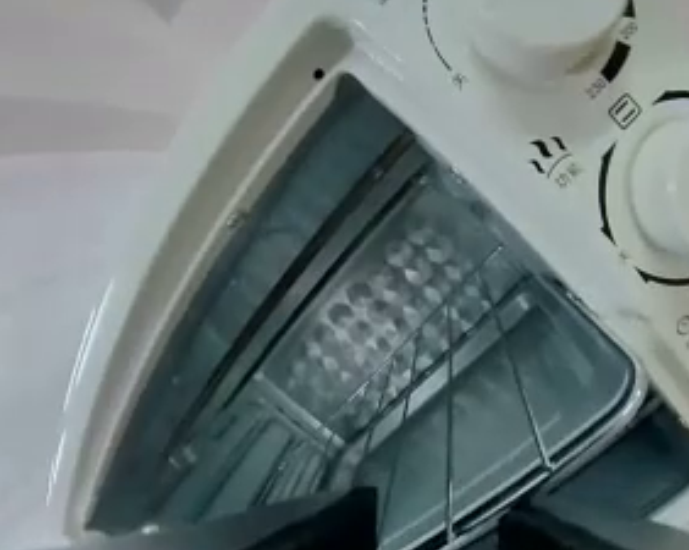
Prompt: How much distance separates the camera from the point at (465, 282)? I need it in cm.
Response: 33.8 cm

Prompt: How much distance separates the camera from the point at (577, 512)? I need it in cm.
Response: 7.0 cm

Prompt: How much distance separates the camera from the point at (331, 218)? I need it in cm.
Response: 16.8 cm

